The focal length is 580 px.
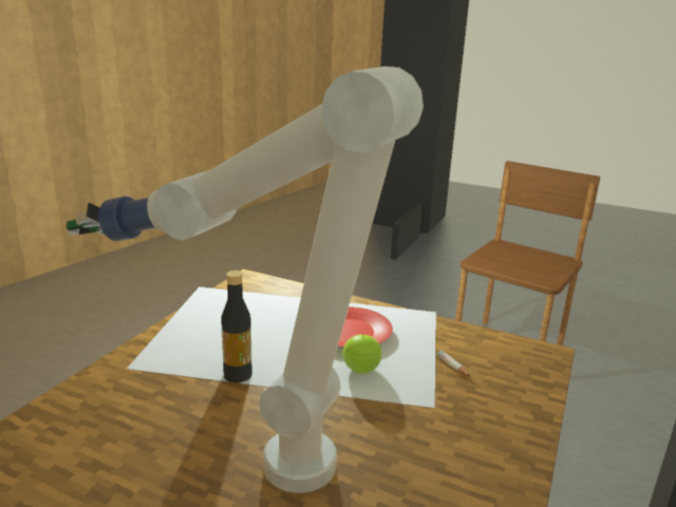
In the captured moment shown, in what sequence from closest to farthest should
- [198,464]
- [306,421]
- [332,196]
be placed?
[332,196]
[306,421]
[198,464]

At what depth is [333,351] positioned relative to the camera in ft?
2.800

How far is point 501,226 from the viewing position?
2.818m

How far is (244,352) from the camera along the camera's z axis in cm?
116.8

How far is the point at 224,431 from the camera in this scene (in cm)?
105.1

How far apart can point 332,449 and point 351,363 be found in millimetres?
261

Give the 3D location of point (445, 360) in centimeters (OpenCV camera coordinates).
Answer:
(23.6, 23.6, 128.2)

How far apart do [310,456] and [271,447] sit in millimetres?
75

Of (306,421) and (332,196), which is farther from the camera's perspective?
(306,421)

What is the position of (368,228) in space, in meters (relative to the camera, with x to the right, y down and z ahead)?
(0.039, -0.033, 0.764)

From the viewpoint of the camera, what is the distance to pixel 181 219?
2.968 ft

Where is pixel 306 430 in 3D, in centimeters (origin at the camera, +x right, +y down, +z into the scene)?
(-4.7, 26.4, 87.0)

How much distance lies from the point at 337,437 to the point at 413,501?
0.187 meters

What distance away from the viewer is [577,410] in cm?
237.0

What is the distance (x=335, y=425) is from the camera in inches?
42.47

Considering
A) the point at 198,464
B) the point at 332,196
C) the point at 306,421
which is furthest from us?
the point at 198,464

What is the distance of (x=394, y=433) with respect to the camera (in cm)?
106.3

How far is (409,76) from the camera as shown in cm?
71.8

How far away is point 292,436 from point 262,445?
0.158 m

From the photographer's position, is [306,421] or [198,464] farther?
[198,464]

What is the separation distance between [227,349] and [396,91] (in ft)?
2.252

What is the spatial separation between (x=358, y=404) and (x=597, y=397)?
67.47 inches
